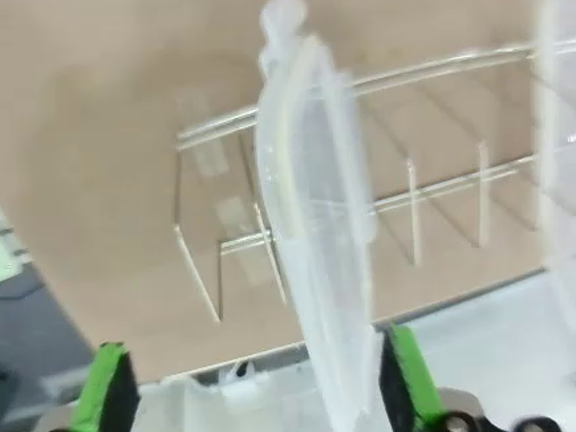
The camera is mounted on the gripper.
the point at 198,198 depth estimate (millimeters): 324
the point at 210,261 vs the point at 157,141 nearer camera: point at 157,141
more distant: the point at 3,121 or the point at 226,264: point at 226,264
